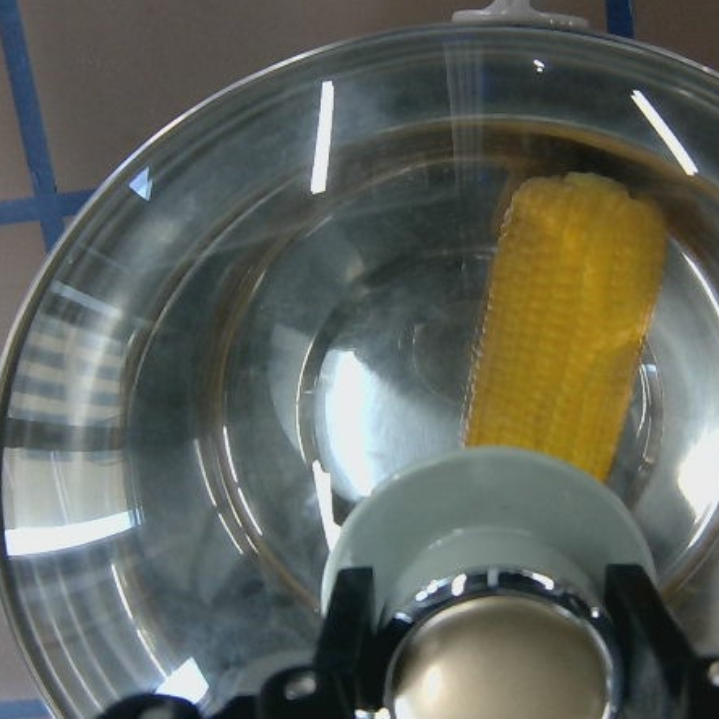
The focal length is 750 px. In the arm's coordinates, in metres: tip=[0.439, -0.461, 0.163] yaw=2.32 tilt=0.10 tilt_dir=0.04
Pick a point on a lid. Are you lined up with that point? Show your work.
Lid: pixel (240, 345)
Spot straight below the gripper: (489, 606)
Offset right in the picture ≈ -0.081 m
Offset up in the picture ≈ 0.040 m
Picture right, in the arm's axes = (cos(yaw), sin(yaw)) = (cos(2.32), sin(2.32)) = (-0.681, 0.732)
Picture up, in the arm's axes = (-sin(yaw), cos(yaw)) = (-0.732, -0.681)
Move = offset right × picture right + offset up × picture up = -0.081 × (-0.681, 0.732) + 0.040 × (-0.732, -0.681) = (0.026, -0.087) m
Goal = tip + move = (0.439, -0.461) + (0.026, -0.087) = (0.465, -0.548) m
Distance to move = √(0.026² + (-0.087)²) = 0.091 m
Lined up (within 0.02 m)? 0.091 ≥ 0.02, so no
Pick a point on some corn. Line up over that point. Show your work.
Corn: pixel (582, 248)
Spot straight below the gripper: (489, 606)
Offset right in the picture ≈ 0.026 m
Offset up in the picture ≈ 0.072 m
Picture right, in the arm's axes = (cos(yaw), sin(yaw)) = (cos(2.32), sin(2.32)) = (-0.681, 0.732)
Picture up, in the arm's axes = (-sin(yaw), cos(yaw)) = (-0.732, -0.681)
Move = offset right × picture right + offset up × picture up = 0.026 × (-0.681, 0.732) + 0.072 × (-0.732, -0.681) = (-0.070, -0.030) m
Goal = tip + move = (0.439, -0.461) + (-0.070, -0.030) = (0.369, -0.491) m
Distance to move = √((-0.070)² + (-0.030)²) = 0.076 m
Lined up already (within 0.02 m)? 0.076 ≥ 0.02, so no
